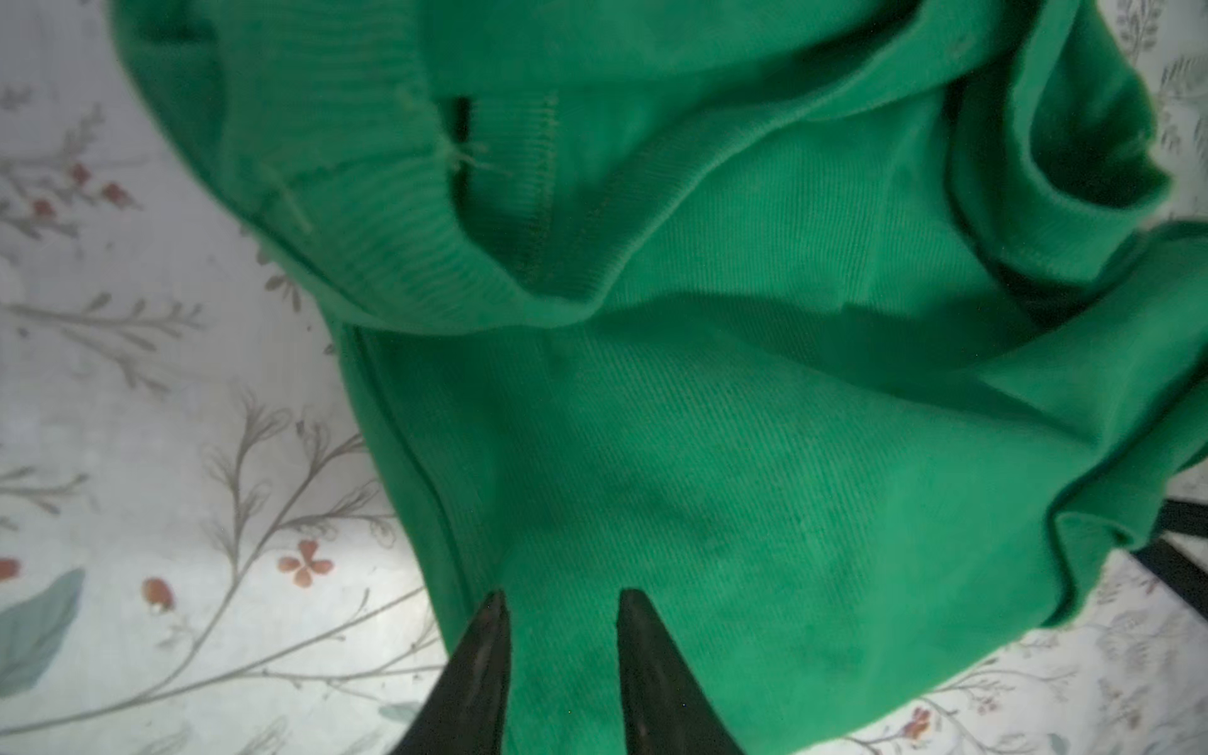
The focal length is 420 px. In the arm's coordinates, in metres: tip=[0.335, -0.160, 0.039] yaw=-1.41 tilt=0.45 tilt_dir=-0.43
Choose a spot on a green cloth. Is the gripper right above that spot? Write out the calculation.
Green cloth: at (769, 331)
Spot straight below the gripper: (533, 537)
Offset right in the picture ≈ 0.065 m
Offset up in the picture ≈ 0.059 m
Picture right, in the arm's axes = (cos(yaw), sin(yaw)) = (cos(-1.41), sin(-1.41)) = (0.160, -0.987)
Picture up, in the arm's axes = (-sin(yaw), cos(yaw)) = (0.987, 0.160)
Move = offset right * picture right + offset up * picture up = 0.065 * (0.160, -0.987) + 0.059 * (0.987, 0.160) = (0.069, -0.055) m
New position = tip + move = (0.335, -0.160) + (0.069, -0.055) = (0.404, -0.215) m
Distance to move = sqrt(0.069^2 + (-0.055)^2) = 0.088 m
Lined up (within 0.02 m)? 0.088 >= 0.02, so no
